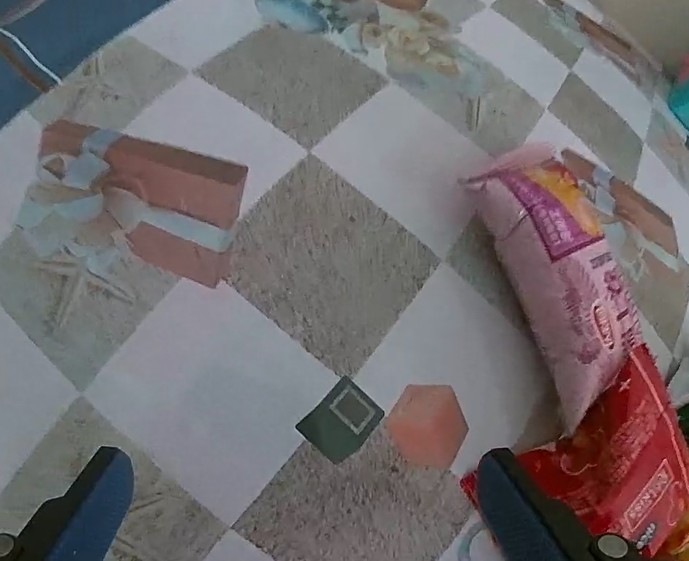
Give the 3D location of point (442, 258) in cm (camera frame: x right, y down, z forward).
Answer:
(3.8, -0.9, 17.1)

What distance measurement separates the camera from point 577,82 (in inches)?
9.38

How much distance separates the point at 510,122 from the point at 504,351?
0.116m

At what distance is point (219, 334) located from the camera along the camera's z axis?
5.64 inches

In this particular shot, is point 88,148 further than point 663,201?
No

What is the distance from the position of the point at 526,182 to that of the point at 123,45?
0.609ft

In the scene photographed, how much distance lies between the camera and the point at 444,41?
0.217 meters

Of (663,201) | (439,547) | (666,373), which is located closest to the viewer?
(439,547)

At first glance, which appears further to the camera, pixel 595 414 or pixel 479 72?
pixel 479 72

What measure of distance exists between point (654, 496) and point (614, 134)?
0.207 metres

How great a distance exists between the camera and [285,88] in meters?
0.182

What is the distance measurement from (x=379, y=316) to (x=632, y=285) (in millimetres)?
140

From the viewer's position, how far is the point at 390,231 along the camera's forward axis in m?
0.170

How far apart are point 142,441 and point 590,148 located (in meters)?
0.256

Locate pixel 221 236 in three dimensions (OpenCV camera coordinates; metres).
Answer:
(-0.043, -0.016, 0.154)

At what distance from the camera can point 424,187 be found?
0.591 ft

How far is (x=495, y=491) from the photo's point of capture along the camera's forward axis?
0.313ft

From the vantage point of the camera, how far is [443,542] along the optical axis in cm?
13.7

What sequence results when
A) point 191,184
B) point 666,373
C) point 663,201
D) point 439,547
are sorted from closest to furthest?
point 439,547
point 191,184
point 666,373
point 663,201

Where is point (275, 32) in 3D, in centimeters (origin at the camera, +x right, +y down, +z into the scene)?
(-3.0, -12.1, 19.3)

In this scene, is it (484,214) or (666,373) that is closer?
(484,214)

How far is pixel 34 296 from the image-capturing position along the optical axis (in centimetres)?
13.2

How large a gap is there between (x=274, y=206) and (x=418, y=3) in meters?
0.165
